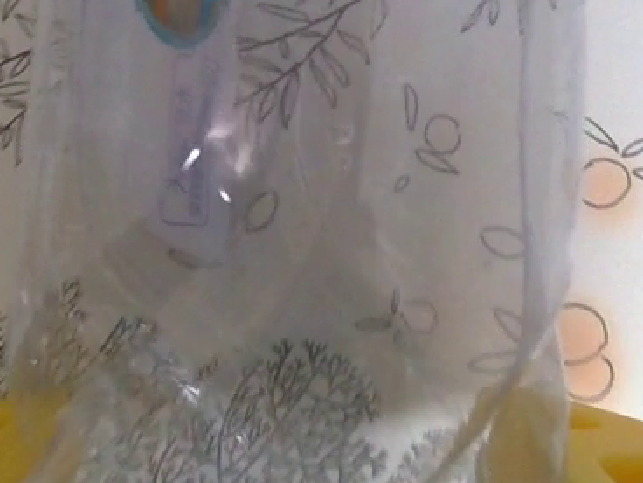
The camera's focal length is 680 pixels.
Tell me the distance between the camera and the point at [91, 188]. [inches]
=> Relative to the camera, the point at [91, 188] sits at a depth of 4.0 inches.
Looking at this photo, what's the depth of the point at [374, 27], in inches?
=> The range from the camera to the point at [374, 27] is 4.0 inches.
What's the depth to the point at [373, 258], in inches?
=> The point at [373, 258] sits 4.2 inches from the camera.
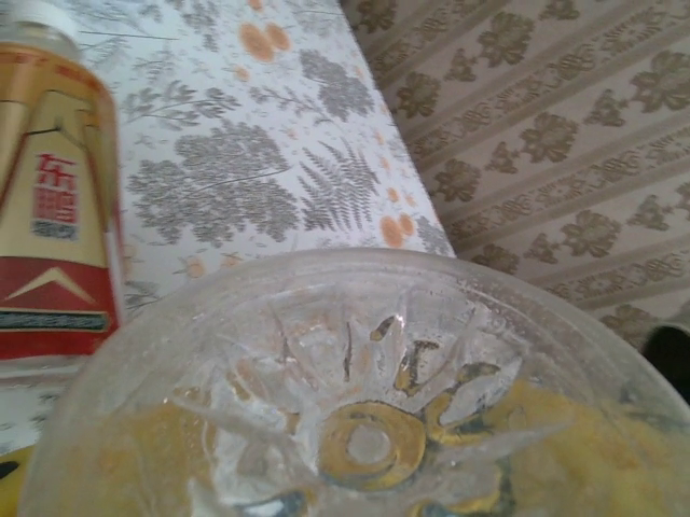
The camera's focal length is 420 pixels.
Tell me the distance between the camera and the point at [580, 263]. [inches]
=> Relative to the camera, the point at [580, 263] sits at a depth of 22.4 inches.
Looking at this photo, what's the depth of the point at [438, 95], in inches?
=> The range from the camera to the point at [438, 95] is 23.9 inches.
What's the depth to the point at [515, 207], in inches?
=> The point at [515, 207] sits 23.4 inches from the camera.
